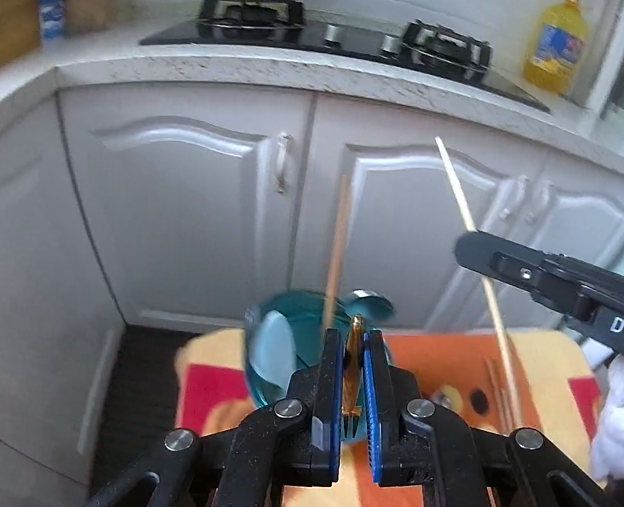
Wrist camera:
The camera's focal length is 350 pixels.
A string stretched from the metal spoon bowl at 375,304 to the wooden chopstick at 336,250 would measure 17.1 in.
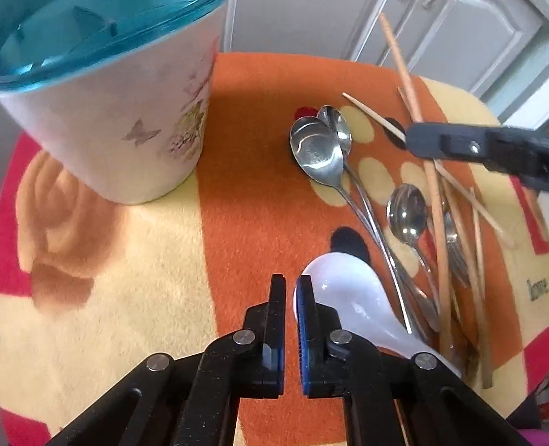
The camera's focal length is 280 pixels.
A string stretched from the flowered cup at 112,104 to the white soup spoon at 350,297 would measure 6.0 in.
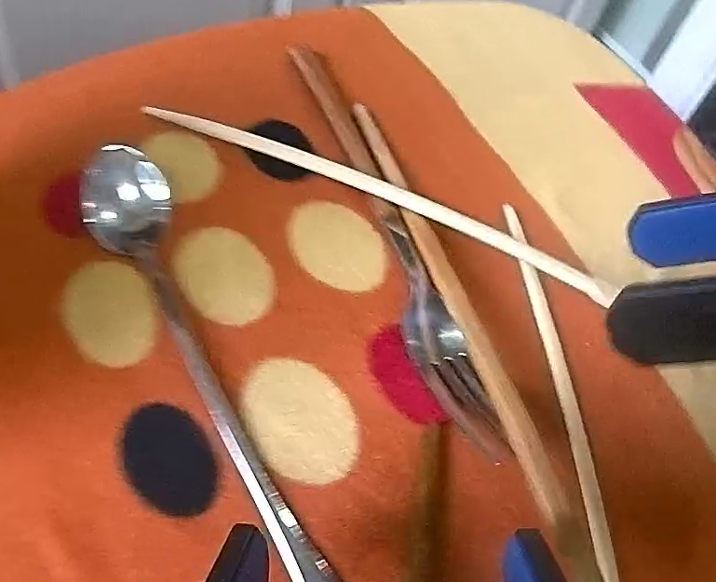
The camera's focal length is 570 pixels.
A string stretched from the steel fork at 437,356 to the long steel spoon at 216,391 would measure 2.7 in.
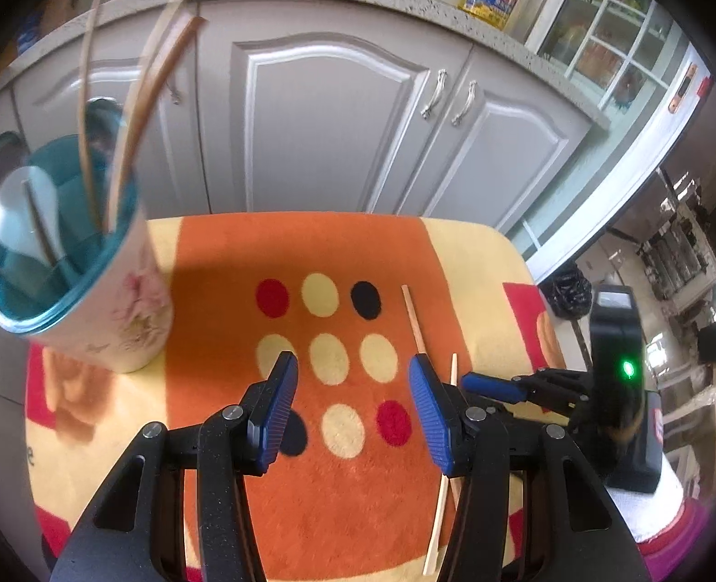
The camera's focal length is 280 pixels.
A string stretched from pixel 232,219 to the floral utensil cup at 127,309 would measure 6.4 in.
